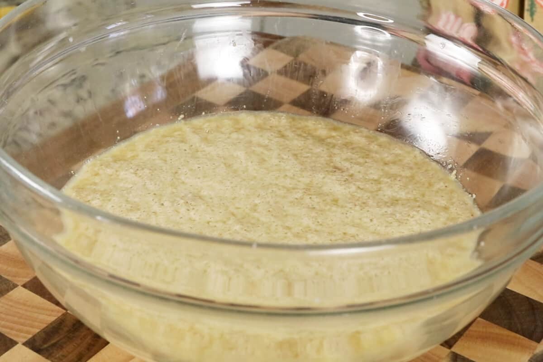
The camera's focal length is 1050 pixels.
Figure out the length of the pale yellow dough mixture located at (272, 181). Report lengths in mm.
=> 185 millimeters
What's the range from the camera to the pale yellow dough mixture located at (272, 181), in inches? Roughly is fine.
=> 19 inches
